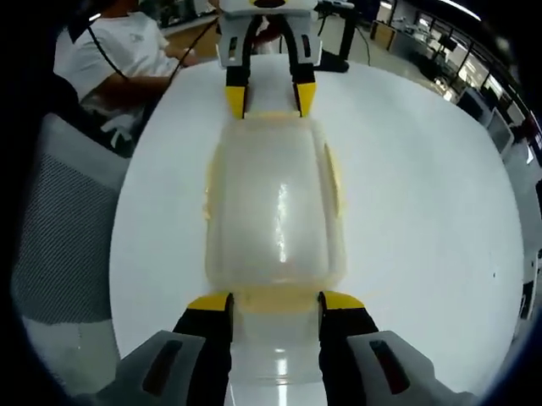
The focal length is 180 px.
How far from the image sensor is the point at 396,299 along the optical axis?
0.412ft

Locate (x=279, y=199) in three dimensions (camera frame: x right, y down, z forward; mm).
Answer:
(5, -8, 157)

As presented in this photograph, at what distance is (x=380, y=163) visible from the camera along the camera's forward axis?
17.5 centimetres

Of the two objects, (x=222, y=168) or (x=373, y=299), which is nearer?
(x=373, y=299)

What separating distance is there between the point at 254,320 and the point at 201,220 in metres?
0.10

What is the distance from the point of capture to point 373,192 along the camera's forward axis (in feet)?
0.53

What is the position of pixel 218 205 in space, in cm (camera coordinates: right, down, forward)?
(-5.0, -0.2, 15.4)

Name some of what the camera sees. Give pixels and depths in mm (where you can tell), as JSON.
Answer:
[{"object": "container", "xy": [275, 211], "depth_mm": 153}, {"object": "chair", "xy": [59, 229]}, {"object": "white shirt", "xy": [119, 52]}]

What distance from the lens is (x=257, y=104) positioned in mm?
205

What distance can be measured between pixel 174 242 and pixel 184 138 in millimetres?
126

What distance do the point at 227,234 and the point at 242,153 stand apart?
8.4 centimetres

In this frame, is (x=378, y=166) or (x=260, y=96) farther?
(x=260, y=96)

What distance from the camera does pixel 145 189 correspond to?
0.17 meters

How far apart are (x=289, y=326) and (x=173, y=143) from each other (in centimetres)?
23.3

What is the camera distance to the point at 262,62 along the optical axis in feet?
0.84

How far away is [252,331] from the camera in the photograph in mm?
122

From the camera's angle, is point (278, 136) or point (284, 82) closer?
point (278, 136)

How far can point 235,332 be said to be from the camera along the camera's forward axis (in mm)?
121
